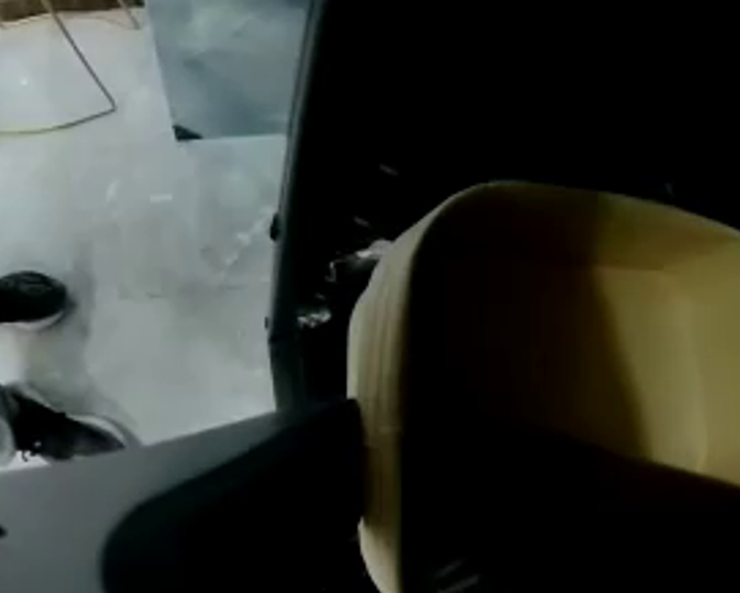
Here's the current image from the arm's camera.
[INFO] depth reading for the point at column 206, row 299 (inches): 33
[INFO] the point at column 9, row 222 depth estimate (inches): 30
[INFO] depth of the point at column 23, row 47 (inches): 33
[INFO] distance the point at column 9, row 222 to the point at column 23, row 47 (inches): 22
[INFO] the point at column 151, row 206 z-depth (inches): 34
[INFO] camera depth of the point at column 197, row 107 (inches): 32
[INFO] viewer distance to the point at column 64, row 367 (inches): 29
